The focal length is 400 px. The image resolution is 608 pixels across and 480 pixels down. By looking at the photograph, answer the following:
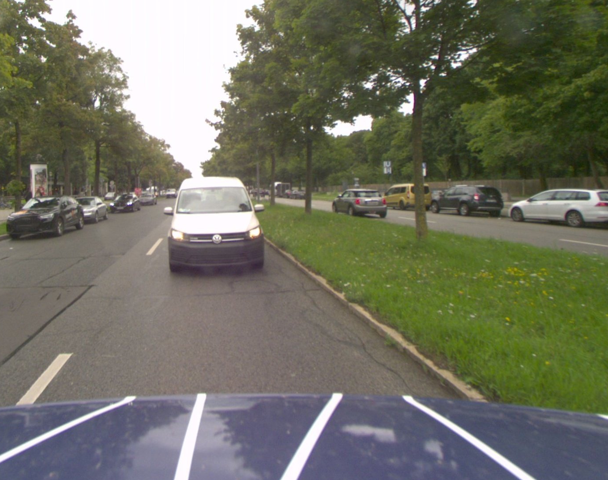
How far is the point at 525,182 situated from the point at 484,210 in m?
29.7

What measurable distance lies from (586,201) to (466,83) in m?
12.4

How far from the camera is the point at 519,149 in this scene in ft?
120

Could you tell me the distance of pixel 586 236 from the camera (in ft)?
51.3

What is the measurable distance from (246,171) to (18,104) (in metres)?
21.4

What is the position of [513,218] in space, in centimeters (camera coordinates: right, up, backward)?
(882, 110, -2082)

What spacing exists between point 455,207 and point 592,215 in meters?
8.03

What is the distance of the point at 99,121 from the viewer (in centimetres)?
2217

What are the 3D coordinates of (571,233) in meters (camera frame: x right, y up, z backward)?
(8.43, 0.36, -16.11)

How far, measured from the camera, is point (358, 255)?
8495 mm

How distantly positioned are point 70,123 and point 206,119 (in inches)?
341

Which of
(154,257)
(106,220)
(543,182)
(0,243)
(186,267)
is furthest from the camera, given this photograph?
(543,182)

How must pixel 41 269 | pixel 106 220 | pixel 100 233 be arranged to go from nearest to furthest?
pixel 41 269 < pixel 100 233 < pixel 106 220

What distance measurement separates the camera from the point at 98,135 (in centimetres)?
2308

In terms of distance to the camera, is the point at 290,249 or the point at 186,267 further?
the point at 290,249

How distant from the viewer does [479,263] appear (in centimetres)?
762

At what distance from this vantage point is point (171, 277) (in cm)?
705

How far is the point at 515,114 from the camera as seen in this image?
84.9ft

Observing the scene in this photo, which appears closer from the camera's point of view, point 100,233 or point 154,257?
point 154,257

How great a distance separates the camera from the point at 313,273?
23.2 ft

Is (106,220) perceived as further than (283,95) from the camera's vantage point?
Yes

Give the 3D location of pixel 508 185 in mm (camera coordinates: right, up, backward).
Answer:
(21623, 6395, -51701)

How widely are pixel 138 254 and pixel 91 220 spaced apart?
1036cm
